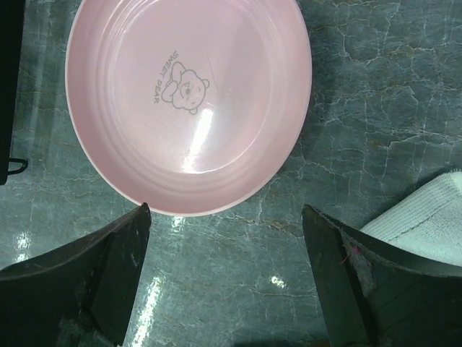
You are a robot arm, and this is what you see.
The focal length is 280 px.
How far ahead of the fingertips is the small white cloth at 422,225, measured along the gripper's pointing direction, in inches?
0.5 in

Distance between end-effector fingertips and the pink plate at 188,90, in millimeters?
122 mm

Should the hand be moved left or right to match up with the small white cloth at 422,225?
Right

